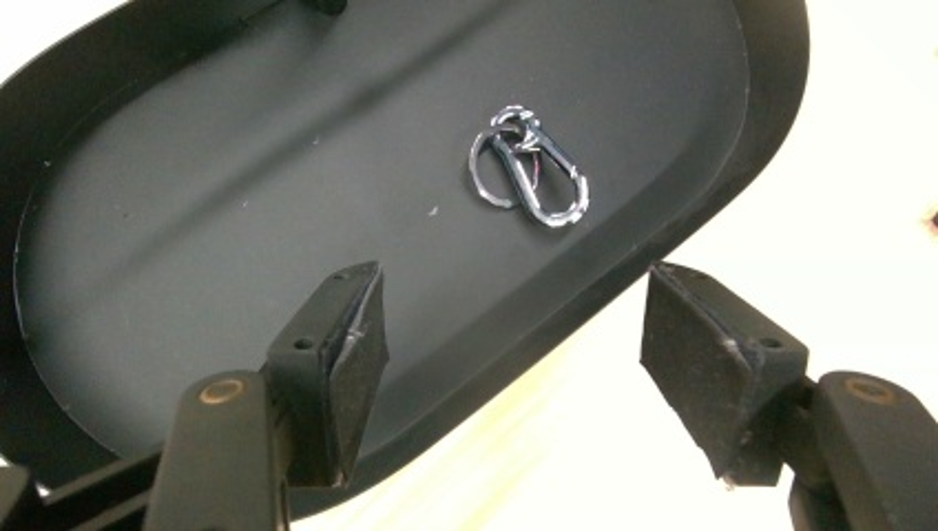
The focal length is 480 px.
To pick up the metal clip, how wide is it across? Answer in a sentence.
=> The metal clip is approximately 3.3 cm in width.
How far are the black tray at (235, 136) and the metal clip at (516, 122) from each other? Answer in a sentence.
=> The segment joining the black tray at (235, 136) and the metal clip at (516, 122) has a length of 10.1 cm.
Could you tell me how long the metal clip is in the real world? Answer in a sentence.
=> The longest visible dimension of the metal clip is 4.9 cm.
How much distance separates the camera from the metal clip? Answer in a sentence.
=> The camera depth at the metal clip is 18.2 cm.
